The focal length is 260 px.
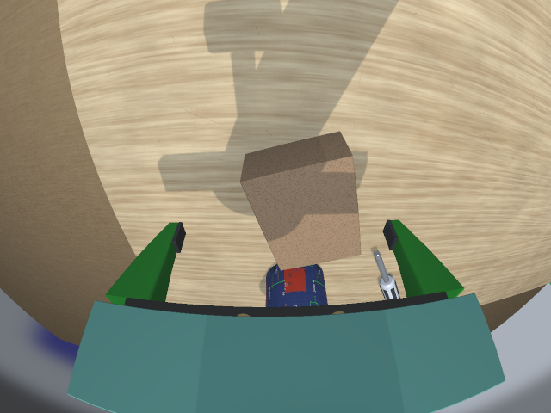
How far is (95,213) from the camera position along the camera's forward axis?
1.281 metres

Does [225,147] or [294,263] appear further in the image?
[294,263]

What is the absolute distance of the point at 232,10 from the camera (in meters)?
0.138

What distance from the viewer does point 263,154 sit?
204 mm

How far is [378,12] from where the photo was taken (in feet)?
0.445

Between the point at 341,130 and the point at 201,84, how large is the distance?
116 millimetres

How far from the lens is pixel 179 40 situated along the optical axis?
14.9 cm

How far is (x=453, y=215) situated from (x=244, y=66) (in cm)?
28.2

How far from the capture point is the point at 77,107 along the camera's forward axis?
6.80 inches

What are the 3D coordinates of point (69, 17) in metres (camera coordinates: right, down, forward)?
(-0.165, -0.151, 0.120)

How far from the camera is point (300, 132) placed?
0.659 feet

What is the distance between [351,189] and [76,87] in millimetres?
248

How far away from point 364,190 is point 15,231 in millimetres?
2612

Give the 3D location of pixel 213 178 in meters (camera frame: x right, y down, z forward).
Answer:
(-0.057, -0.025, 0.229)

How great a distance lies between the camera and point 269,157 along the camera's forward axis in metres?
0.198

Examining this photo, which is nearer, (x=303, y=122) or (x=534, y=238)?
(x=303, y=122)

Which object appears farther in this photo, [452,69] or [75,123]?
[75,123]
